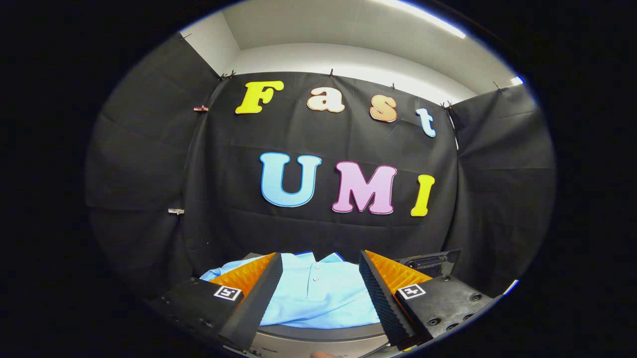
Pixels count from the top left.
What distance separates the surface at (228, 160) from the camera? 85.6cm, roughly.
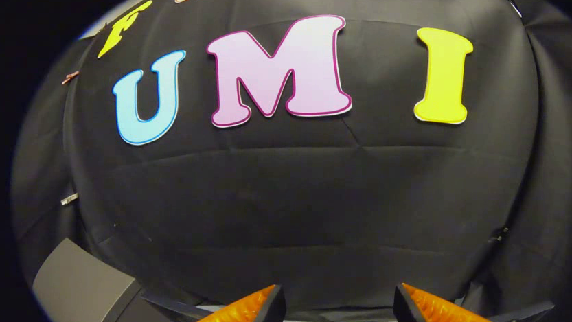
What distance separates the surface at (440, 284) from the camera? 57.5cm, roughly.
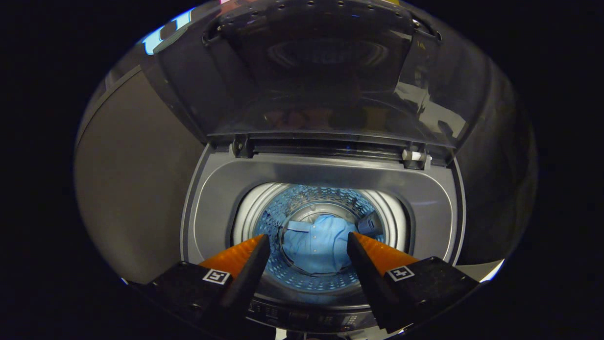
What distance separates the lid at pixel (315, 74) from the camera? 13.2cm, roughly.
